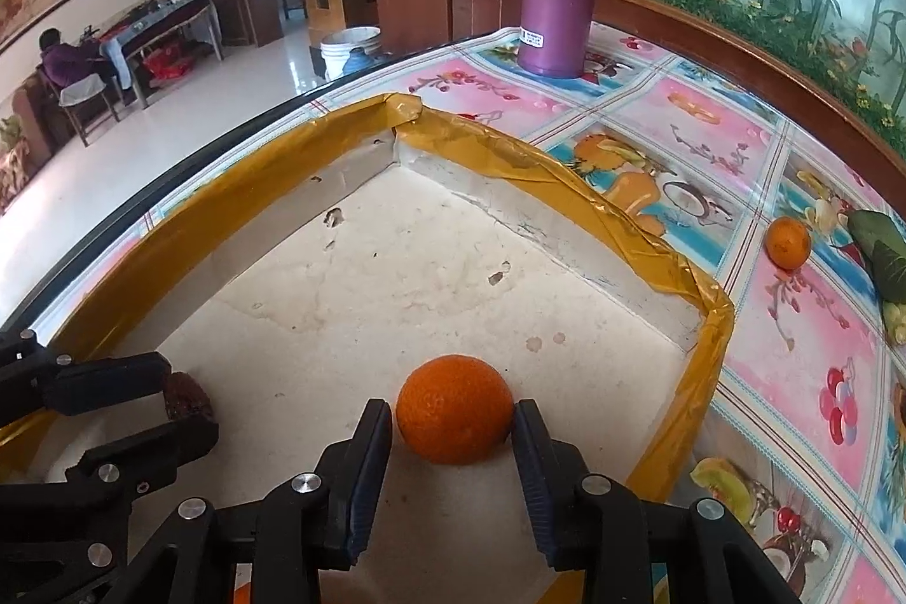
Planning a pinch grasp: is the orange at column 453, row 411 narrower than the 0.07 m finger gap? Answer: Yes
At what distance from the camera does the orange at column 453, row 411 appear? I need it in m. Answer: 0.105 m
